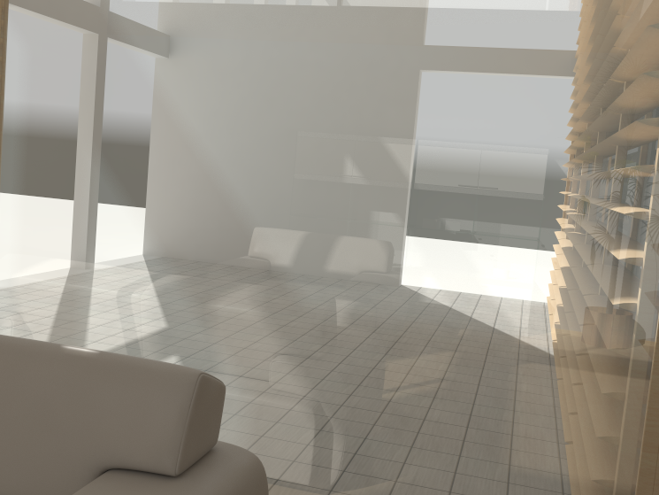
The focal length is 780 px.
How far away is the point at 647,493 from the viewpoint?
261 centimetres

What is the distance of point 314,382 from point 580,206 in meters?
1.11

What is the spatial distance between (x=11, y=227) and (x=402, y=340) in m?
1.64

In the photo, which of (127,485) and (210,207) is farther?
(210,207)

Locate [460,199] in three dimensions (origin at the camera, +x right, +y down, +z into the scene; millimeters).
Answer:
(443, -162, 2684)

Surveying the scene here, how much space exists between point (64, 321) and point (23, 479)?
1.08m

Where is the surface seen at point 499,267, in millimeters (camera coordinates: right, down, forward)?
(570, 68, 2669)

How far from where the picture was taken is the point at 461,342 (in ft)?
8.93

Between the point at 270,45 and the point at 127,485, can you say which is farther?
the point at 270,45

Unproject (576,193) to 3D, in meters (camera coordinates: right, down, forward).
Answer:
(0.80, -0.18, 2.59)

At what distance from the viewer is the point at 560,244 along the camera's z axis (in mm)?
2616

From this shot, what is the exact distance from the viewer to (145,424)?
2.08 m

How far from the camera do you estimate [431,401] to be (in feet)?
9.06

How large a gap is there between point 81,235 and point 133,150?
1.32ft

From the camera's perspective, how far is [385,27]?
2.70 m

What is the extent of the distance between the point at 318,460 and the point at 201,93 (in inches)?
55.8

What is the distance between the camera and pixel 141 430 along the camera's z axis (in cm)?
207

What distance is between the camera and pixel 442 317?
2.73 metres

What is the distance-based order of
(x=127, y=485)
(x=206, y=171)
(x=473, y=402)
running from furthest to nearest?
1. (x=206, y=171)
2. (x=473, y=402)
3. (x=127, y=485)

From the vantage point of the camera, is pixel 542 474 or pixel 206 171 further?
pixel 206 171

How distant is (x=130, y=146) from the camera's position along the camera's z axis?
297cm

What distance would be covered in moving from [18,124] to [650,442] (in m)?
2.59

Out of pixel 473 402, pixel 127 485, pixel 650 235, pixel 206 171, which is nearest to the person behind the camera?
pixel 127 485
